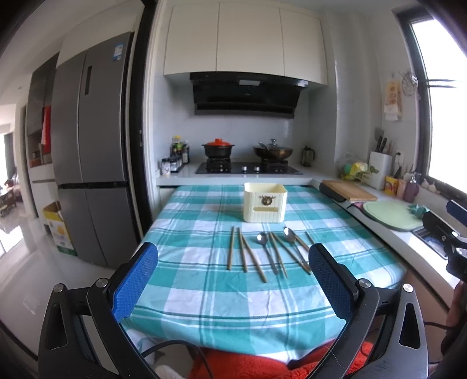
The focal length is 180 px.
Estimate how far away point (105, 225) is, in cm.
110.7
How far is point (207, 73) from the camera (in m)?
1.06
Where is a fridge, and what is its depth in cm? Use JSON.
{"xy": [109, 199], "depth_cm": 104.3}
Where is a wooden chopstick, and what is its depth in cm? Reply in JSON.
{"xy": [278, 254], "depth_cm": 49.8}
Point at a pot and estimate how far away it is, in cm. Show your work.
Location: (218, 149)
Edges: (204, 148), (231, 148)
Size in the image = 231 − 204 = 27 px
Physical size ≈ 20.2 cm
Depth = focal length × physical size / size in the image = 180 × 20.2 / 27 = 134.7 cm
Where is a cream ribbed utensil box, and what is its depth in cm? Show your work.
Location: (265, 200)
Edges: (243, 202), (286, 203)
Size in the image = √((286 − 243)² + (203 − 202)²) = 43 px
Physical size ≈ 16.1 cm
Depth = focal length × physical size / size in the image = 180 × 16.1 / 43 = 67.4 cm
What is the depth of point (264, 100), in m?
1.35
